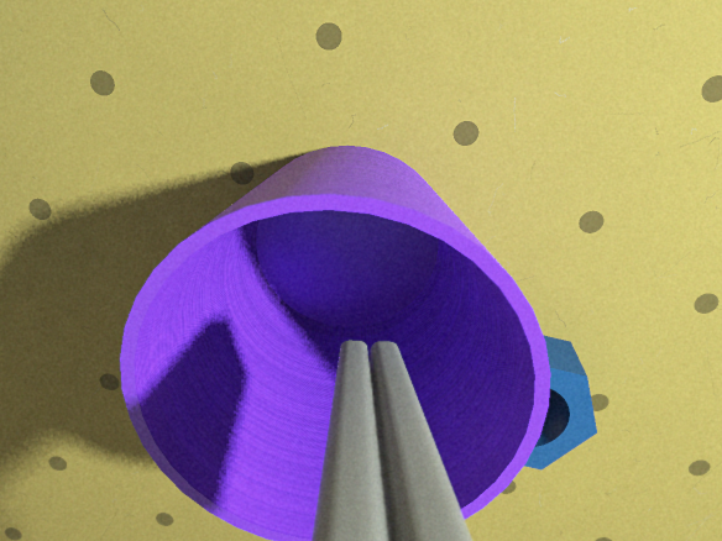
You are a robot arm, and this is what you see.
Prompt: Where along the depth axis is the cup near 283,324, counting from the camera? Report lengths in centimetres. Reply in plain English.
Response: 21.5 centimetres or so.

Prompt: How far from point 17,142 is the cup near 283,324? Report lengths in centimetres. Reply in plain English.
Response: 9.9 centimetres or so.

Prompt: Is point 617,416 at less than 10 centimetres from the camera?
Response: No.

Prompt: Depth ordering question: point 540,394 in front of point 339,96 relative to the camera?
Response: Yes.

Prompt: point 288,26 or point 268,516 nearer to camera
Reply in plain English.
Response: Closer: point 268,516

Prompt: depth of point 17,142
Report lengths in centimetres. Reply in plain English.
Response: Somewhere near 20.5 centimetres.

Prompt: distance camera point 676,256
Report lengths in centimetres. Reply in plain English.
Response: Point 676,256 sits about 21.6 centimetres away.

